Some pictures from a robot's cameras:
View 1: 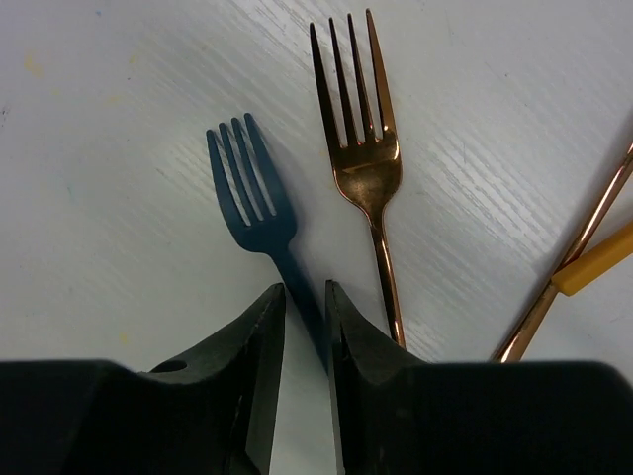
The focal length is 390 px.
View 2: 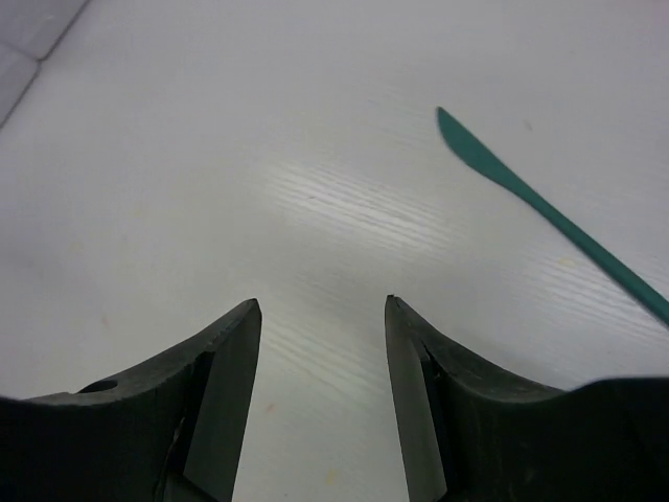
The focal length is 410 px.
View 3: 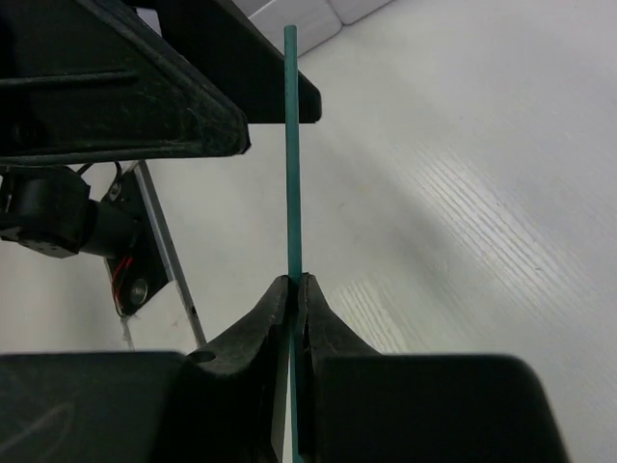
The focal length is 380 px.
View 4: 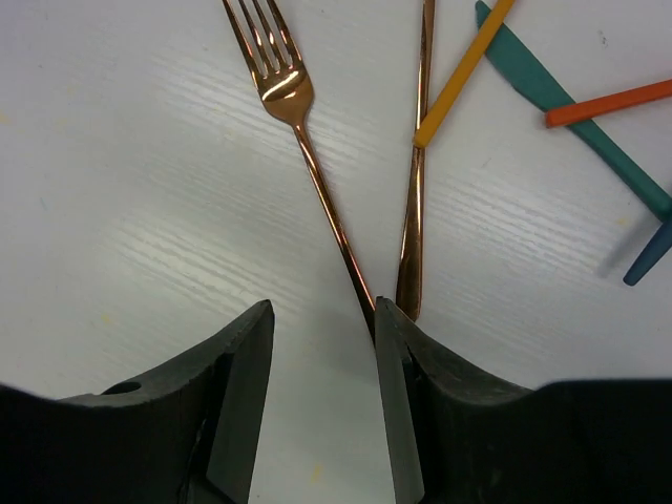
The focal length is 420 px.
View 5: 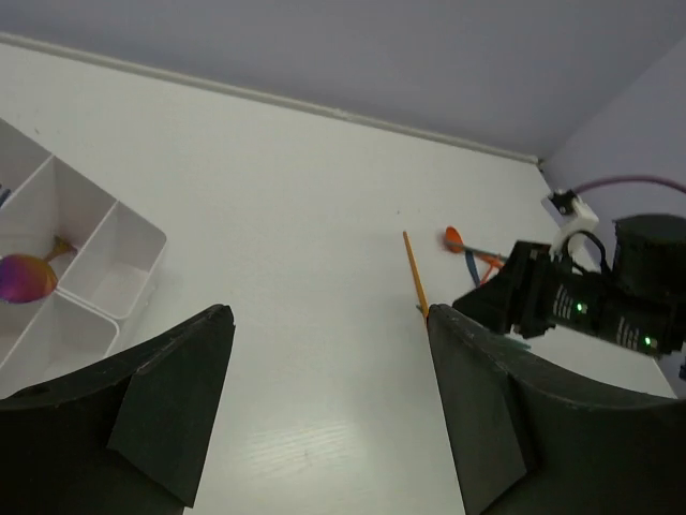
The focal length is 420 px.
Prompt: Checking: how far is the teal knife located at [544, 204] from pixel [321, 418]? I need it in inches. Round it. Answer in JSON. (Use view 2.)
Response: {"result_in": 7}

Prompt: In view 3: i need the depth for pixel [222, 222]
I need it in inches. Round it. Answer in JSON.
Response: {"result_in": 16}

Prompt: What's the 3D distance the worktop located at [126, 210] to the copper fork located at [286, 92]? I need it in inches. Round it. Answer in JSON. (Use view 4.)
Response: {"result_in": 4}

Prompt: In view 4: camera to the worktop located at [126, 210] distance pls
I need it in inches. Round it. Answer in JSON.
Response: {"result_in": 8}

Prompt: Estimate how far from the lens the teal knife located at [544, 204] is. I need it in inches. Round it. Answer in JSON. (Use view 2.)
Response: {"result_in": 9}

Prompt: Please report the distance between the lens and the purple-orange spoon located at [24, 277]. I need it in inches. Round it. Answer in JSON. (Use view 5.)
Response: {"result_in": 10}

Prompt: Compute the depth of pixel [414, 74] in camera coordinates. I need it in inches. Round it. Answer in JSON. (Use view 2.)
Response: {"result_in": 10}

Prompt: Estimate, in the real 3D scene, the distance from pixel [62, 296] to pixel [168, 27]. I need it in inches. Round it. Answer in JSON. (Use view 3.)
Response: {"result_in": 20}

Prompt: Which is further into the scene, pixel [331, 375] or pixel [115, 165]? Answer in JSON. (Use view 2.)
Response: {"result": "pixel [115, 165]"}

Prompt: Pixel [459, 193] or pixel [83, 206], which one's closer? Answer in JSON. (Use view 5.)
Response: {"result": "pixel [83, 206]"}

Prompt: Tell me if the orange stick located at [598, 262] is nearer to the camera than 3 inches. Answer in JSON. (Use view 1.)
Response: {"result": false}

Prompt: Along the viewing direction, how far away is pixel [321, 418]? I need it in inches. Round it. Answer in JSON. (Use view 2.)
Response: {"result_in": 10}

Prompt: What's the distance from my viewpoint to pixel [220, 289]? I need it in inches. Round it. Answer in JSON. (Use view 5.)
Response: {"result_in": 17}

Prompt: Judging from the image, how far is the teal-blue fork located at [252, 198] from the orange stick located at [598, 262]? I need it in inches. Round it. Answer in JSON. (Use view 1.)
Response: {"result_in": 5}

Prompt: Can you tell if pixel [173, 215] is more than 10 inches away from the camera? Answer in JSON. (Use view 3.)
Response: {"result": true}

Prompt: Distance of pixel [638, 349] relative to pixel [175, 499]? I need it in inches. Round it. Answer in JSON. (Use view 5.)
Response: {"result_in": 15}

